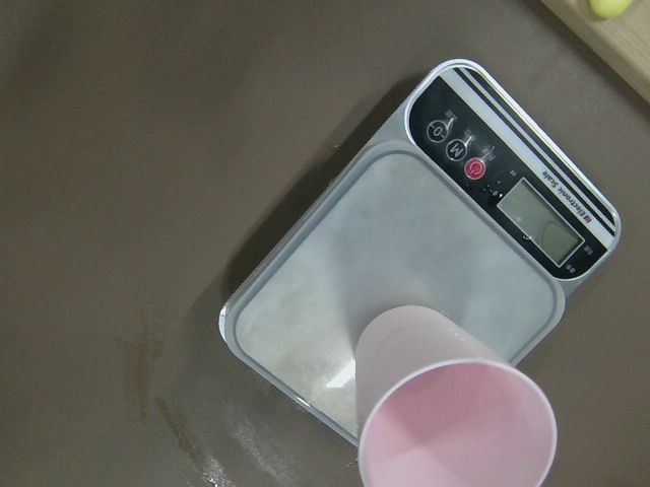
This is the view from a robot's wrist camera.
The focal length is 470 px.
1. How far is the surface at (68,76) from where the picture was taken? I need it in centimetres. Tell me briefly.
Along the camera's viewing axis, the surface at (68,76) is 25.3 centimetres out.
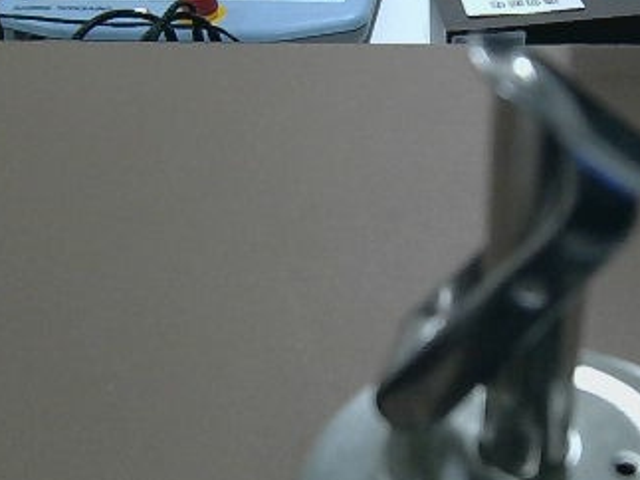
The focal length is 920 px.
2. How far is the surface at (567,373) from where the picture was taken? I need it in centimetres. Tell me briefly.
Along the camera's viewing axis, the surface at (567,373) is 15.6 centimetres out.
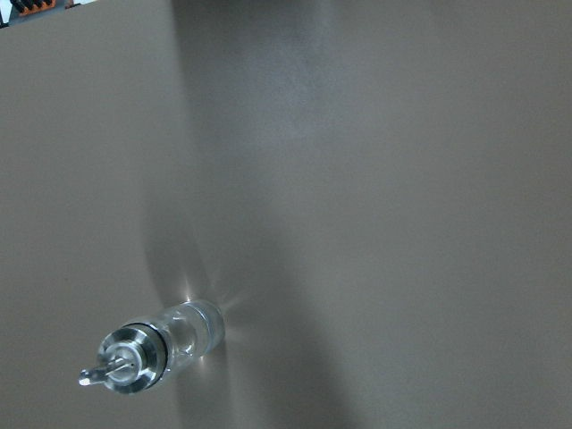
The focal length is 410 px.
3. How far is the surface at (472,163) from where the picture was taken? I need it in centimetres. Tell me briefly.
Along the camera's viewing axis, the surface at (472,163) is 42.4 centimetres out.
